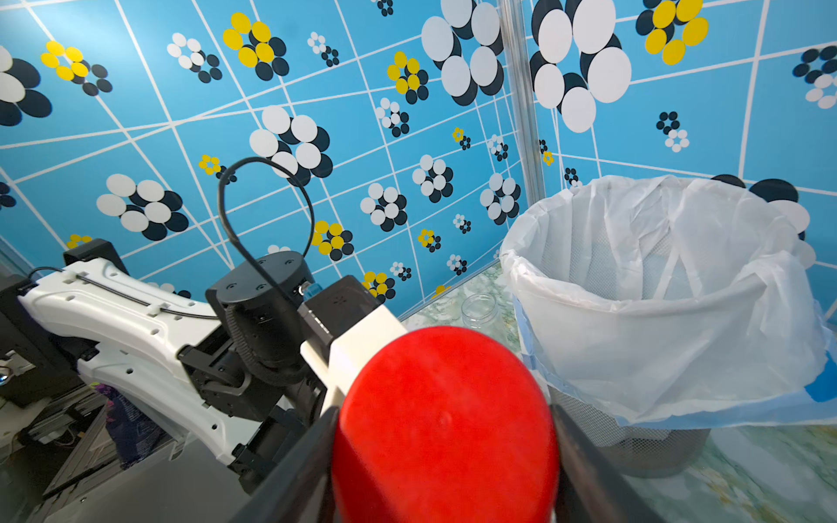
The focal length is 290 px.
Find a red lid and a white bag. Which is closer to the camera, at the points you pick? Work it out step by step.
Red lid: pixel (446, 443), depth ≈ 7.5 cm
White bag: pixel (655, 273), depth ≈ 38.6 cm
Compare the depths: 7.5 < 38.6
Answer: red lid
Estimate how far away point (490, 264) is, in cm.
83.4
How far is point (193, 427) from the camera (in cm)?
34.6
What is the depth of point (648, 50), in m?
0.492
